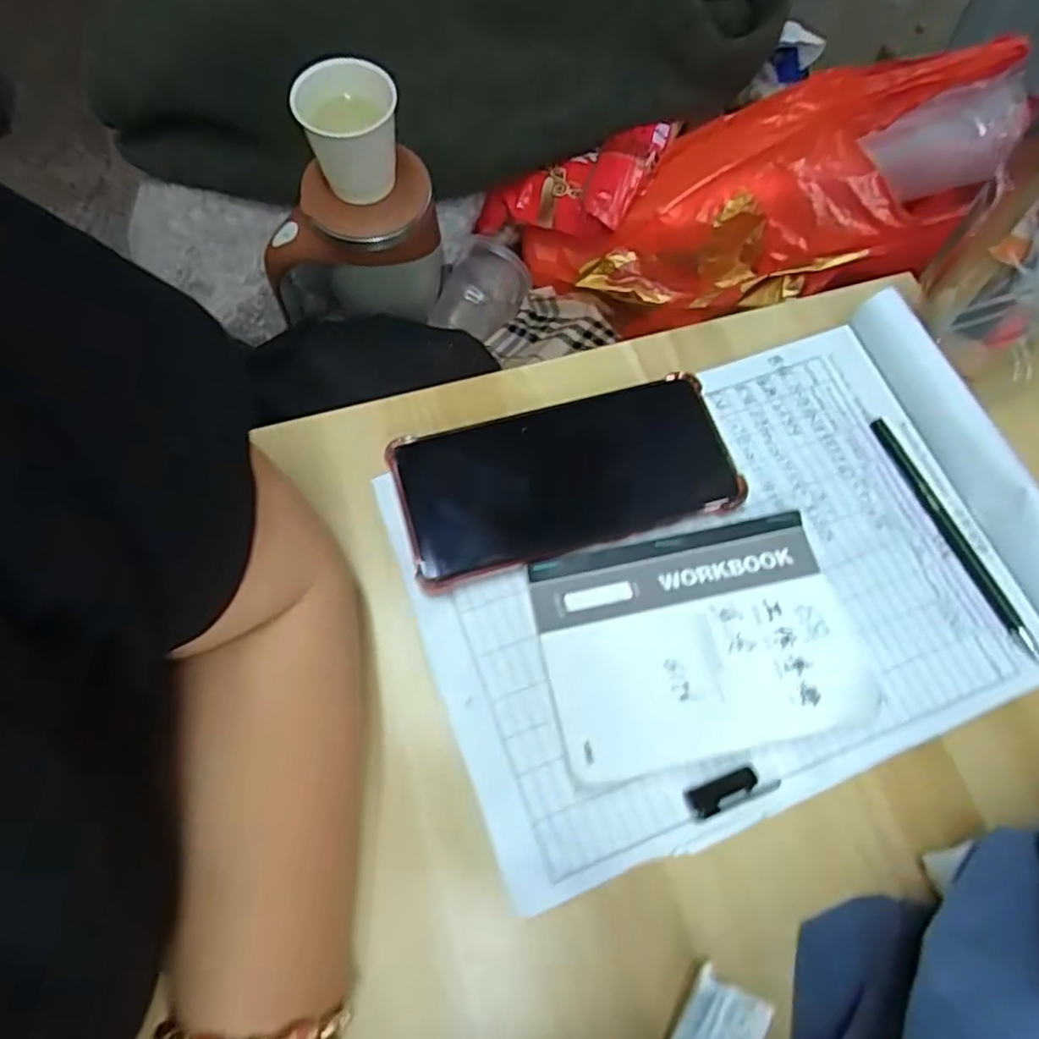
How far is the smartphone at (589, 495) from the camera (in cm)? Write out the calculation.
Edges: (404, 520), (719, 431)
Real span across the view ≈ 16.0 cm
Span in pixels = √((719 − 404)² + (520 − 431)²) = 327 px
Focal length ≈ 670 px
Distance = focal length × real span ÷ span in pixels = 670 × 16.0 ÷ 327 = 32.8 cm
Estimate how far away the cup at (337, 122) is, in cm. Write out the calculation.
Edges: (346, 56), (346, 203)
Real span across the view ≈ 9.3 cm
Span in pixels = 203 − 56 = 147 px
Distance = focal length × real span ÷ span in pixels = 670 × 9.3 ÷ 147 = 42.4 cm
